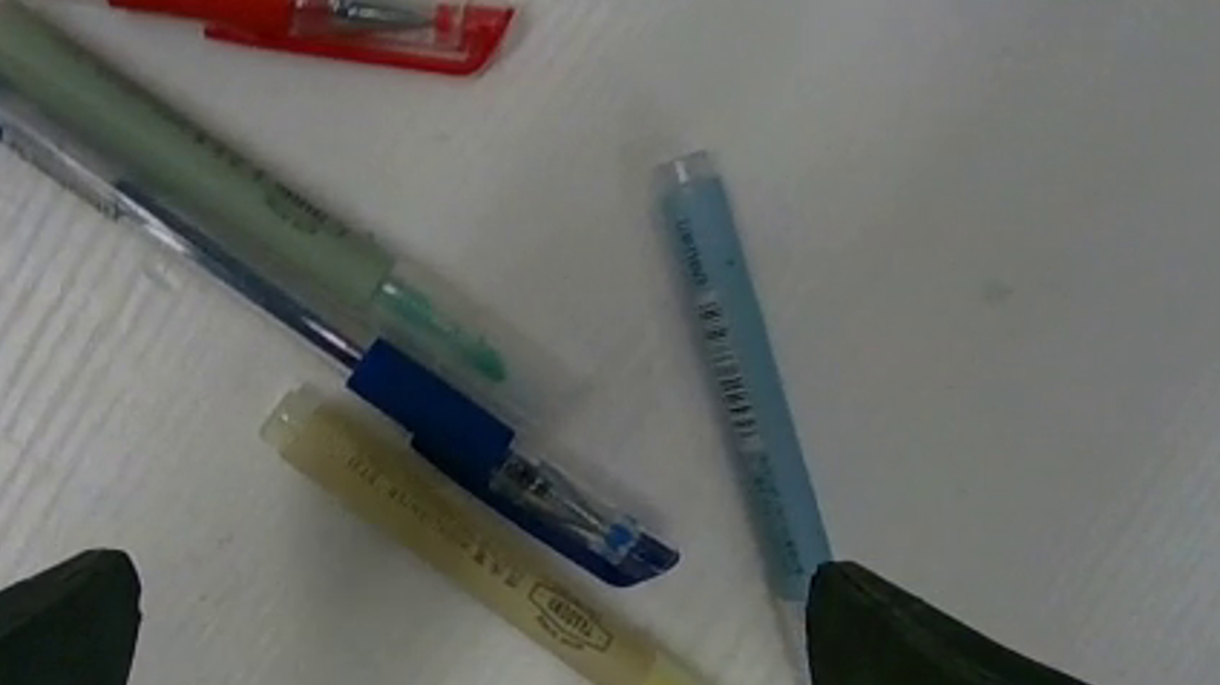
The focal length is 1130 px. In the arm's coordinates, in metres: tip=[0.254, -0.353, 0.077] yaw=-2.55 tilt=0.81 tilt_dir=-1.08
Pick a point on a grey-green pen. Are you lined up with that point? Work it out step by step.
Grey-green pen: pixel (217, 188)
Going straight down, the gripper lands at: (447, 522)
Offset right in the image ~ -0.039 m
Offset up in the image ~ 0.057 m
Image right, in the arm's axes = (cos(yaw), sin(yaw)) = (cos(-2.55), sin(-2.55)) = (-0.830, -0.558)
Image up, in the arm's axes = (-sin(yaw), cos(yaw)) = (0.558, -0.830)
Move = offset right * image right + offset up * image up = -0.039 * (-0.830, -0.558) + 0.057 * (0.558, -0.830) = (0.064, -0.026) m
Target = tip + move = (0.254, -0.353) + (0.064, -0.026) = (0.318, -0.379) m
Length of the move = sqrt(0.064**2 + (-0.026)**2) = 0.069 m
Lined up (within 0.02 m)? 0.069 >= 0.02, so no
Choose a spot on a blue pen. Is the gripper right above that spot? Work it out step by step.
Blue pen: pixel (332, 343)
Going straight down, the gripper lands at: (447, 522)
Offset right in the image ~ -0.020 m
Offset up in the image ~ 0.031 m
Image right, in the arm's axes = (cos(yaw), sin(yaw)) = (cos(-2.55), sin(-2.55)) = (-0.830, -0.558)
Image up, in the arm's axes = (-sin(yaw), cos(yaw)) = (0.558, -0.830)
Move = offset right * image right + offset up * image up = -0.020 * (-0.830, -0.558) + 0.031 * (0.558, -0.830) = (0.034, -0.015) m
Target = tip + move = (0.254, -0.353) + (0.034, -0.015) = (0.288, -0.368) m
Length of the move = sqrt(0.034**2 + (-0.015)**2) = 0.037 m
Lined up (within 0.02 m)? 0.037 >= 0.02, so no
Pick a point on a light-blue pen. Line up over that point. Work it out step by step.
Light-blue pen: pixel (746, 375)
Going straight down, the gripper lands at: (447, 522)
Offset right in the image ~ 0.053 m
Offset up in the image ~ 0.026 m
Image right, in the arm's axes = (cos(yaw), sin(yaw)) = (cos(-2.55), sin(-2.55)) = (-0.830, -0.558)
Image up, in the arm's axes = (-sin(yaw), cos(yaw)) = (0.558, -0.830)
Move = offset right * image right + offset up * image up = 0.053 * (-0.830, -0.558) + 0.026 * (0.558, -0.830) = (-0.029, -0.051) m
Target = tip + move = (0.254, -0.353) + (-0.029, -0.051) = (0.225, -0.404) m
Length of the move = sqrt((-0.029)**2 + (-0.051)**2) = 0.059 m
Lined up to begin with (within 0.02 m)? 0.059 >= 0.02, so no
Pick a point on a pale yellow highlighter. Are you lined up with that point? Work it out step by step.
Pale yellow highlighter: pixel (533, 605)
Going straight down, the gripper lands at: (447, 522)
Offset right in the image ~ 0.015 m
Offset up in the image ~ -0.015 m
Image right, in the arm's axes = (cos(yaw), sin(yaw)) = (cos(-2.55), sin(-2.55)) = (-0.830, -0.558)
Image up, in the arm's axes = (-sin(yaw), cos(yaw)) = (0.558, -0.830)
Move = offset right * image right + offset up * image up = 0.015 * (-0.830, -0.558) + (-0.015) * (0.558, -0.830) = (-0.021, 0.004) m
Target = tip + move = (0.254, -0.353) + (-0.021, 0.004) = (0.233, -0.349) m
Length of the move = sqrt((-0.021)**2 + 0.004**2) = 0.021 m
Lined up (within 0.02 m)? 0.021 >= 0.02, so no
